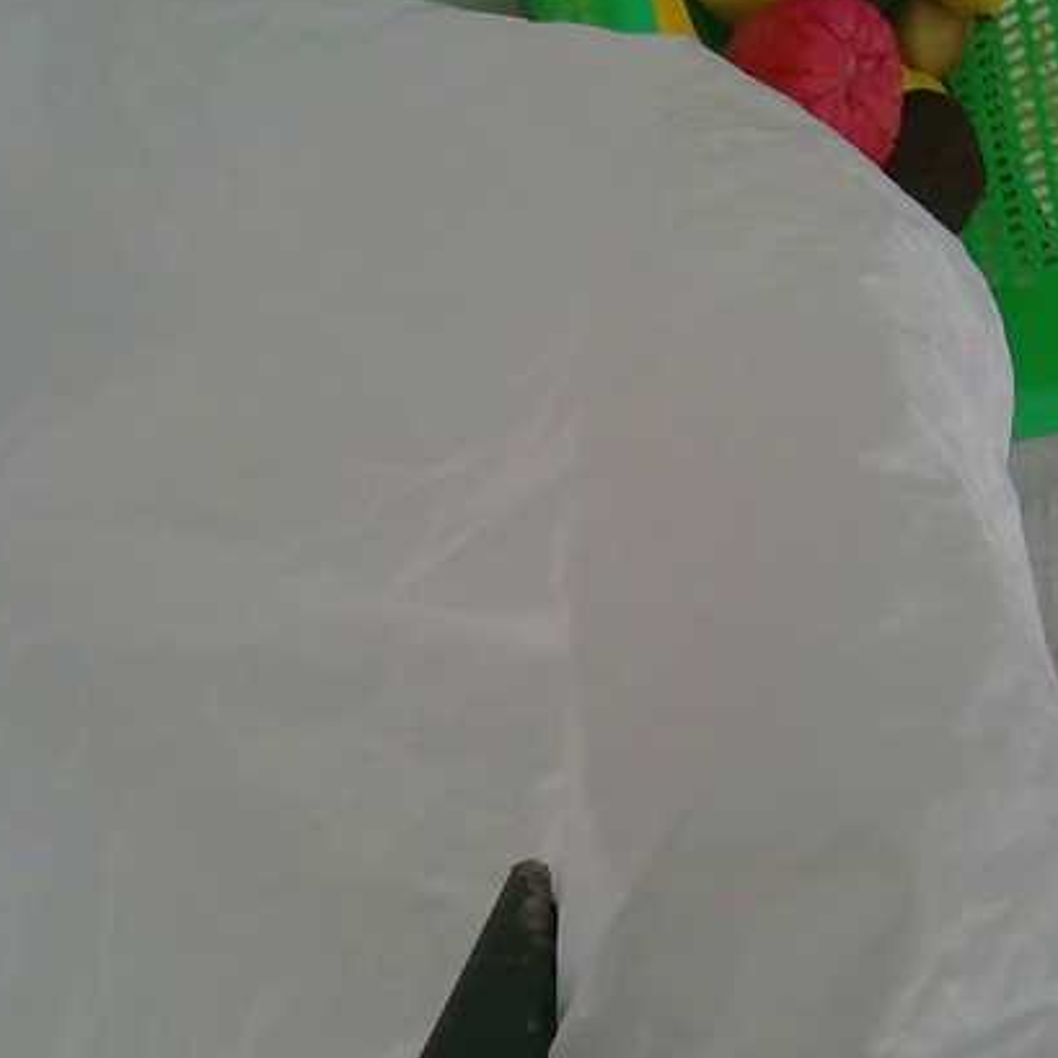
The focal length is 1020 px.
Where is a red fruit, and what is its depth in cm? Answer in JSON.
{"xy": [821, 45], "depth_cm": 34.0}
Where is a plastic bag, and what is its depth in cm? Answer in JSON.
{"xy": [337, 451], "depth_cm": 27.8}
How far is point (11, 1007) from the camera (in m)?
0.243
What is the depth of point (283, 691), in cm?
27.4
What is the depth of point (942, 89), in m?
0.412
